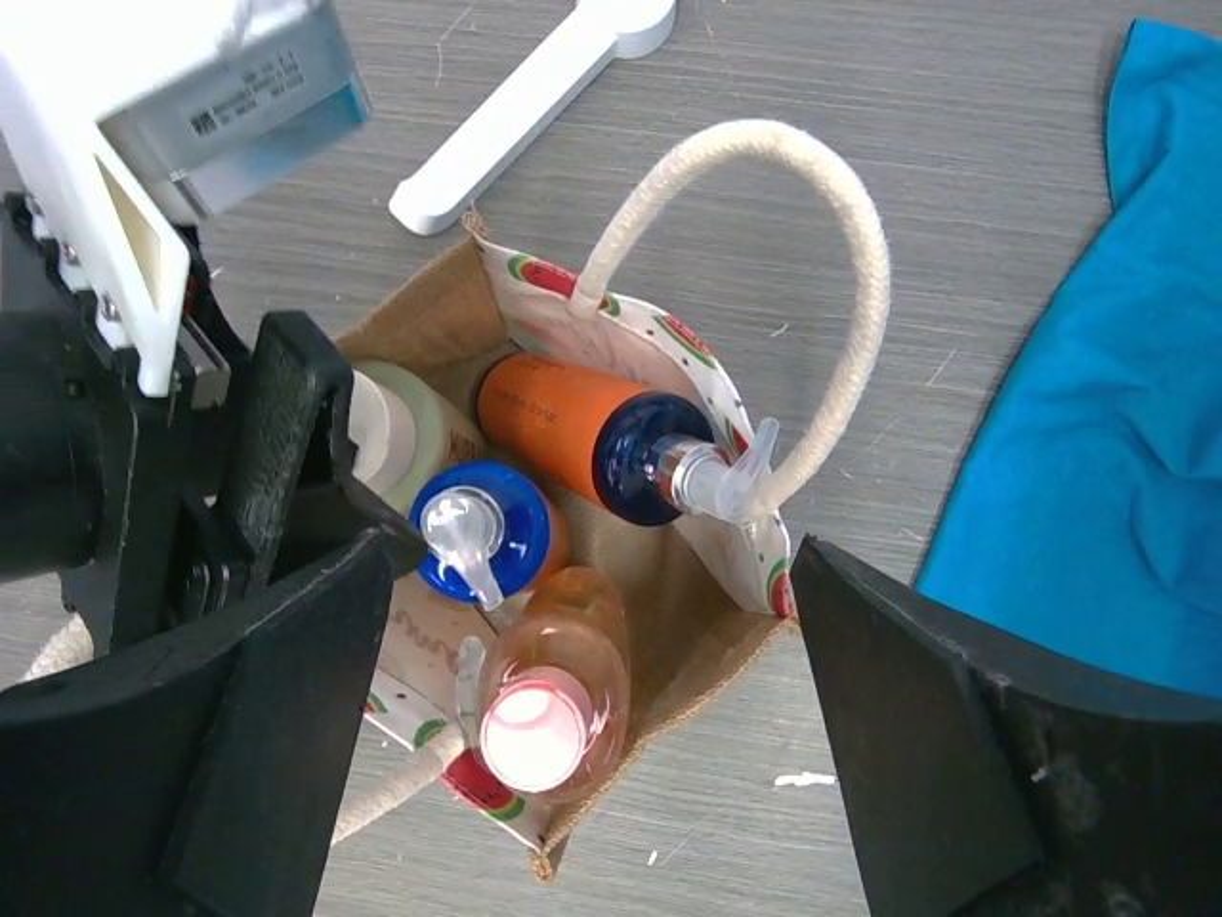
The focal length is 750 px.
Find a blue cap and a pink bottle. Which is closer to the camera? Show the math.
Blue cap: at (503, 488), depth ≈ 28.6 cm
Pink bottle: at (554, 679), depth ≈ 22.5 cm
Comparison: 22.5 < 28.6
Closer: pink bottle
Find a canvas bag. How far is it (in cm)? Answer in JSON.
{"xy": [701, 581], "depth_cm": 41.3}
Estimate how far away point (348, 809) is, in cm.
23.3
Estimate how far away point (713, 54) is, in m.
0.45
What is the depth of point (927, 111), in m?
0.44
